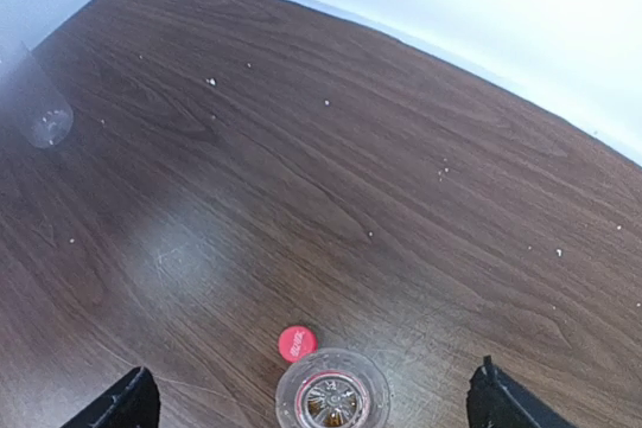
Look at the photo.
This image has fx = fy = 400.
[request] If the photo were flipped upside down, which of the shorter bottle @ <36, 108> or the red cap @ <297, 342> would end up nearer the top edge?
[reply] the red cap
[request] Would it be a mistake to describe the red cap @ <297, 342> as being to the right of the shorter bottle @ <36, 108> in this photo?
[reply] no
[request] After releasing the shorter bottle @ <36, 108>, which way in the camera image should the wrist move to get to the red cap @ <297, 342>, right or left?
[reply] right
